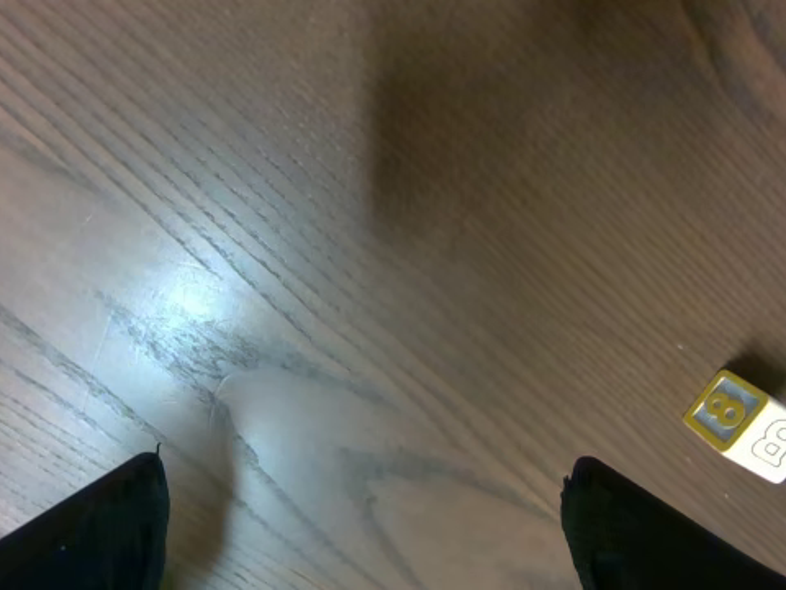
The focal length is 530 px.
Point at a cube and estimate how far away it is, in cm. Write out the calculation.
Position in the image: (758, 433)
Endpoints: (732, 459), (770, 398)
Span in the image = √((770 - 732)² + (459 - 398)²) = 72 px
Physical span ≈ 2.8 cm
Distance = focal length · physical span / span in the image = 530 · 2.8 / 72 = 20.6 cm
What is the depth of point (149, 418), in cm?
23.1
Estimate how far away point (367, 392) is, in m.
0.231
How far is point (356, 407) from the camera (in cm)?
23.3
